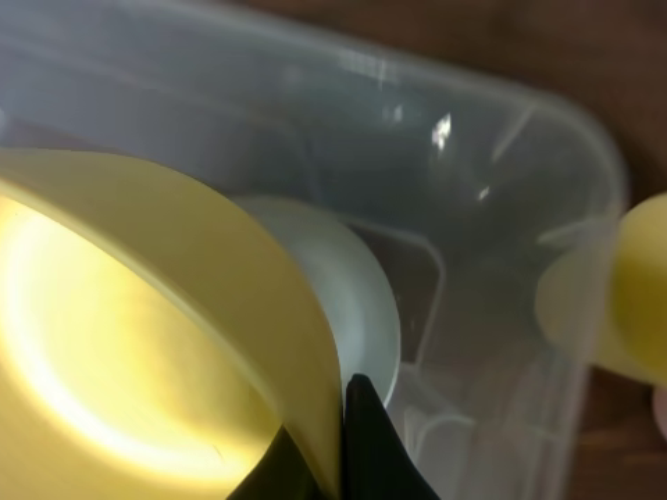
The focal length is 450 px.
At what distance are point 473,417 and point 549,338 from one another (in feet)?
0.199

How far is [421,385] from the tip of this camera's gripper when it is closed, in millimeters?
159

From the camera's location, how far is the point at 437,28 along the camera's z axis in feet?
0.932

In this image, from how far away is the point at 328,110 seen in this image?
272 mm

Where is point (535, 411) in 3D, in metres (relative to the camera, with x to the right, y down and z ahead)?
(0.108, 0.086, 0.239)

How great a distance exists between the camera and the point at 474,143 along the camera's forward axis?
26.8 centimetres

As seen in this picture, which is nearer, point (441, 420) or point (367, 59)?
point (441, 420)

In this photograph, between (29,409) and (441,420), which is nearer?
(29,409)

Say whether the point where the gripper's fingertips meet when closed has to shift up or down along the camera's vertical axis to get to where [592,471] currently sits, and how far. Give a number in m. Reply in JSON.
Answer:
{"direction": "down", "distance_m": 0.081}

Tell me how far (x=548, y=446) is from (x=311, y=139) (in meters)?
0.213

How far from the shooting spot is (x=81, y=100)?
275mm

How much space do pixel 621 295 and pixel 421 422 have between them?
118 mm

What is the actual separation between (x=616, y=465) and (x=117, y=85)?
1.169ft

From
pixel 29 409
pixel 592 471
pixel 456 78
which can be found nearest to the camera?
pixel 29 409

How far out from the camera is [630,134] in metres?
0.269

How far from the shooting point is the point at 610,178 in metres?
0.264

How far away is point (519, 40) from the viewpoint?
0.924ft

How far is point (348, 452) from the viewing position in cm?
6.6

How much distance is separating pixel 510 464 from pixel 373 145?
0.191 metres

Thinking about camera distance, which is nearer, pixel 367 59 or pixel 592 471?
pixel 592 471

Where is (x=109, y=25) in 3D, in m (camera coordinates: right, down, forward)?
(-0.144, -0.144, 0.286)

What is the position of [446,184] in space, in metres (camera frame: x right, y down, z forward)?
(0.066, -0.039, 0.264)

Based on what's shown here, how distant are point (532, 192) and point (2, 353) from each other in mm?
257

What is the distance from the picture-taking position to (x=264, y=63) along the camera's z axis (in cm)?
27.9

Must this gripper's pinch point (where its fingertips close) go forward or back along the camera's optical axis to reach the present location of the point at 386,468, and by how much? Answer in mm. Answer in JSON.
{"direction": "back", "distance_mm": 34}

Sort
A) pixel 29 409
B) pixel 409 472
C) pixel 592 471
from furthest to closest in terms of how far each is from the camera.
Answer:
pixel 592 471, pixel 29 409, pixel 409 472

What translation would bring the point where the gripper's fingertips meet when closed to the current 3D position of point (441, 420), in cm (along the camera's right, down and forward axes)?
(5.7, 5.6, 14.3)
